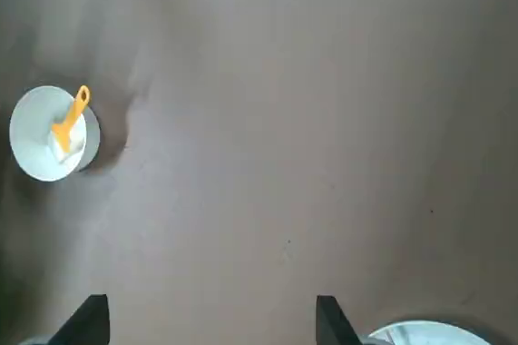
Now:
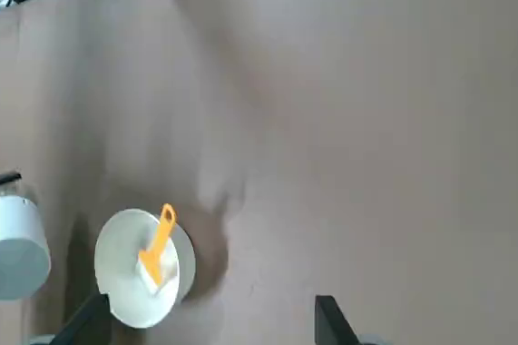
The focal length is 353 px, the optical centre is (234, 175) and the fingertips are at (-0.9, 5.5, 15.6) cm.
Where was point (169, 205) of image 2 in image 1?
[85, 87]
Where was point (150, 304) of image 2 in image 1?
[54, 167]
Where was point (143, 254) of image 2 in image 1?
[56, 127]
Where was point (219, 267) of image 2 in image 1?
[118, 146]
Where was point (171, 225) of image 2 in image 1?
[85, 104]
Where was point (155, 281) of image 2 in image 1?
[63, 151]
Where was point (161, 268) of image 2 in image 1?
[70, 141]
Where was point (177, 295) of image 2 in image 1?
[80, 160]
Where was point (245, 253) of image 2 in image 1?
[140, 138]
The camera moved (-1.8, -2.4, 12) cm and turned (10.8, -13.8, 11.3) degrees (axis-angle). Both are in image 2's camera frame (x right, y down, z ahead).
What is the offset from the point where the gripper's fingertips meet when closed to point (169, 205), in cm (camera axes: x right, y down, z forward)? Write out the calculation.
In image 1: (85, 87)
Lens distortion: small, but there's too little parallax to triangulate reliably
Depth by eye ≈ 31.8 cm
Right of the camera = (x - centre x) * depth / focal length = (169 - 234) * 31.8 / 353 = -5.9 cm
Down from the camera = (y - centre y) * depth / focal length = (205 - 175) * 31.8 / 353 = 2.7 cm
Offset = (right, down, depth) - fingertips = (-5.9, 2.7, 31.8) - (-0.9, 5.5, 15.6) = (-5.0, -2.8, 16.2) cm
Would closing now pinch that exact spot? no
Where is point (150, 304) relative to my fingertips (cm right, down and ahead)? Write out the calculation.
In image 1: (54, 167)
Lens distortion: small
Without the rotation = (54, 167) rotated by (-10.8, 13.8, -11.3) degrees = (156, 257)
Parallax in y = 257 - 304 = -47 px
Pixels from centre = 257 - 175 = 82 px
Depth = (focal length * move down - pixels from centre * move ahead) / parallax = (353 * (-2.4) - 82 * 12) / (-47) = (-847.2 - 984) / (-47) = -1831.2 / (-47) = 39.0 cm
Right of the camera ≈ -9.4 cm
Down from the camera ≈ 14.3 cm
Offset = (right, down, depth) - fingertips = (-9.4, 14.3, 39.0) - (-0.9, 5.5, 15.6) = (-8.5, 8.8, 23.4) cm
Would closing now pinch that exact spot? no
